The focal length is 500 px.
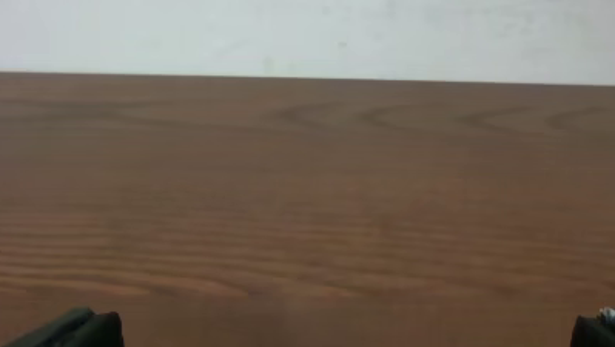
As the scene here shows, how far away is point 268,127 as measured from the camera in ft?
1.663

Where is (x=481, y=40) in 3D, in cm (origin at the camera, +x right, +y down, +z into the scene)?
(20.6, -15.7, 57.3)

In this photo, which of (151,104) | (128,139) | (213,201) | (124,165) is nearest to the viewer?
(213,201)

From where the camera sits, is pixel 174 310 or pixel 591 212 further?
pixel 591 212

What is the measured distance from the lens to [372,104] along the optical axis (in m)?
0.551

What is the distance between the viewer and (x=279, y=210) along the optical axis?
0.396 metres

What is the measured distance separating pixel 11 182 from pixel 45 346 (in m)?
0.403

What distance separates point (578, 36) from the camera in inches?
22.17

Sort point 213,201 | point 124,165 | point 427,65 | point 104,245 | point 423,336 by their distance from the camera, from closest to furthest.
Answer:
point 423,336
point 104,245
point 213,201
point 124,165
point 427,65

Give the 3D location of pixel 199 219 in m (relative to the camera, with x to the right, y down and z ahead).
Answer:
(-0.081, 0.035, 0.388)

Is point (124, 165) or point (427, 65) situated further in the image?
point (427, 65)

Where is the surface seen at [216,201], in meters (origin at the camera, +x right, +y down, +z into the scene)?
(-0.071, 0.022, 0.407)

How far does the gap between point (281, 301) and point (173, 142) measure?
0.745ft

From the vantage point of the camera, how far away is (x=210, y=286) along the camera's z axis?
13.05 inches

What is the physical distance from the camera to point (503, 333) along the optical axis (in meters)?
0.293

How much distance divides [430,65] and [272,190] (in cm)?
28.8

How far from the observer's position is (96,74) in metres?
0.619

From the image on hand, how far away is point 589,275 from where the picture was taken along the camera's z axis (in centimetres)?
32.9

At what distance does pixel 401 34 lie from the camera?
0.575m

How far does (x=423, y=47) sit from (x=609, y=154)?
237 mm

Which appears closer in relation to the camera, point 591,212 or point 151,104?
point 591,212

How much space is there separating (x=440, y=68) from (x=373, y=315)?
1.242ft

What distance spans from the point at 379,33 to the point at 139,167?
30.6 cm
